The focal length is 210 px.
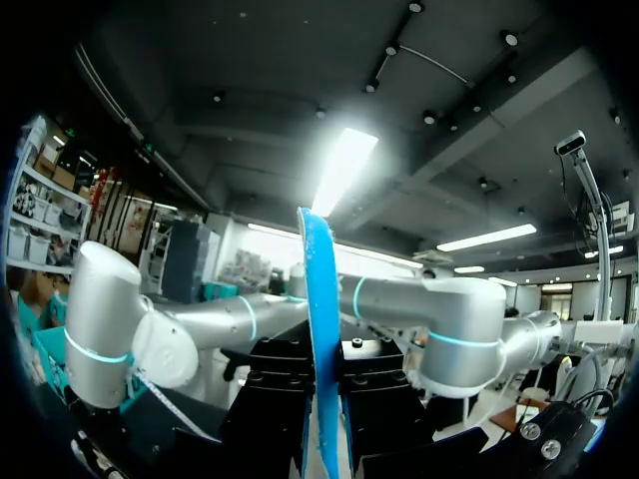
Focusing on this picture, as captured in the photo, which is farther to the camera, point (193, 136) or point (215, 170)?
point (215, 170)

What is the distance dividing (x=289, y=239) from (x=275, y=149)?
89.51 inches

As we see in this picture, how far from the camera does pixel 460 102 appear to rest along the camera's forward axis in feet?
4.587

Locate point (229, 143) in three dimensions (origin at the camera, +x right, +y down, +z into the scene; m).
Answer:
(-1.527, -1.620, 2.834)

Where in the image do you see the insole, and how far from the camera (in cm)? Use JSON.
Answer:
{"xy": [319, 329], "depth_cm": 8.2}

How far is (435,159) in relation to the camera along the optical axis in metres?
1.832

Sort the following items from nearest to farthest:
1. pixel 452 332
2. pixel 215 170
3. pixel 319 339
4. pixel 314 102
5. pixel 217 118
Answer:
pixel 319 339 < pixel 452 332 < pixel 314 102 < pixel 217 118 < pixel 215 170

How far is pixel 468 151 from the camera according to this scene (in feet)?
4.993

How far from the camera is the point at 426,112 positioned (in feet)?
5.590

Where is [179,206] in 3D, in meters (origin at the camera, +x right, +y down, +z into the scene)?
(-3.355, -0.893, 3.959)

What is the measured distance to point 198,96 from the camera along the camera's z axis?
1925mm

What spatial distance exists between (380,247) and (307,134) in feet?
9.890

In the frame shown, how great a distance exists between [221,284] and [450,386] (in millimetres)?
2133

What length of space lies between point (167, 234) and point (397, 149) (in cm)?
430.3

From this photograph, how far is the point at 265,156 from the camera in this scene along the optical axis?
9.932 feet

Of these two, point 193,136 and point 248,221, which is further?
point 248,221

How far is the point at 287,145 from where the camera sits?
262.0 centimetres

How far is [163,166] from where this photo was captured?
269.9 centimetres
